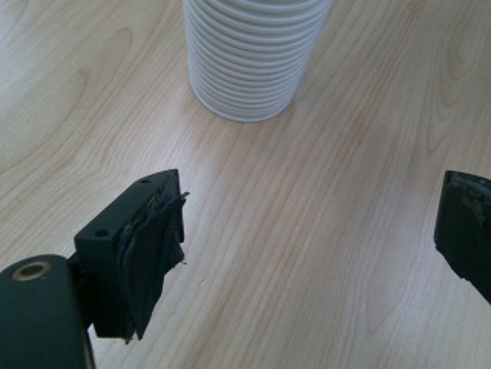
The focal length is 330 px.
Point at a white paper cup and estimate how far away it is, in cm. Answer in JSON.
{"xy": [252, 37], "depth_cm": 14.6}
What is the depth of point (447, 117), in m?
0.25
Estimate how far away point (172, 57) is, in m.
0.22
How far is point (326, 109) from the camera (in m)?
0.23
